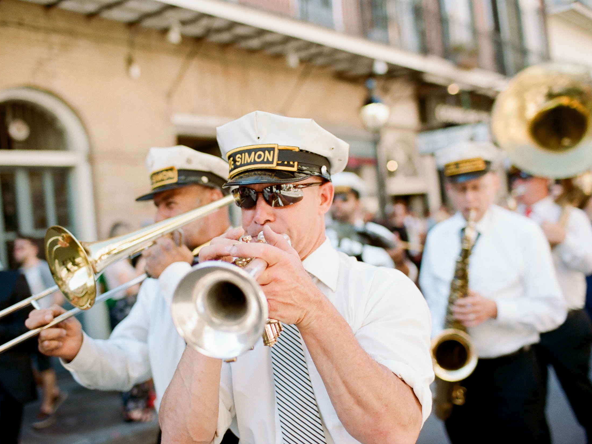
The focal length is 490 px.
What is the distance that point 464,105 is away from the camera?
1542cm

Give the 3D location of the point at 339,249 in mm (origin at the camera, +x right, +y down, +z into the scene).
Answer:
(384, 238, 4319)

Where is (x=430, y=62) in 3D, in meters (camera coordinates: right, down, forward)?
(3.38, -4.02, 12.39)

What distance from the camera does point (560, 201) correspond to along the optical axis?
449 centimetres

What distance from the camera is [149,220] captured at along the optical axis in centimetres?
688

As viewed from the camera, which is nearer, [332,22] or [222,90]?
[222,90]

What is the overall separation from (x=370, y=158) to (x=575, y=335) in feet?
27.3

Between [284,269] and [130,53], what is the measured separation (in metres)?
7.27

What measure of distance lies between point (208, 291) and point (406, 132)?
41.6 feet

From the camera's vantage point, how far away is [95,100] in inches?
281

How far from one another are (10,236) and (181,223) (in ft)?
17.9

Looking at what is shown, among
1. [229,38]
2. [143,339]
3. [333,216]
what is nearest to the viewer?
[143,339]

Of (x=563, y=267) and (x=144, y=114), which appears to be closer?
(x=563, y=267)

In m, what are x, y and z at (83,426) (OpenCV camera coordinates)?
(-2.26, 2.18, 5.20)

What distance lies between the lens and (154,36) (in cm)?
786

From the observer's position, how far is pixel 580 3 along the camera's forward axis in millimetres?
19917

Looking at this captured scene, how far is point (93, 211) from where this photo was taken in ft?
23.5

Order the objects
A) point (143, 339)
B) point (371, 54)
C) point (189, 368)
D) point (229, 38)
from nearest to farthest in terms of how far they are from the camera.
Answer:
point (189, 368)
point (143, 339)
point (229, 38)
point (371, 54)

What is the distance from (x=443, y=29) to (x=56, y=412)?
1288cm

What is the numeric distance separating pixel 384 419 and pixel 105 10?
7.28 meters

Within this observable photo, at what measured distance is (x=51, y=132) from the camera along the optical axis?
7.15 metres

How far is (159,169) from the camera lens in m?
2.80

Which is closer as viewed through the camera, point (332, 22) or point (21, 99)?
point (21, 99)
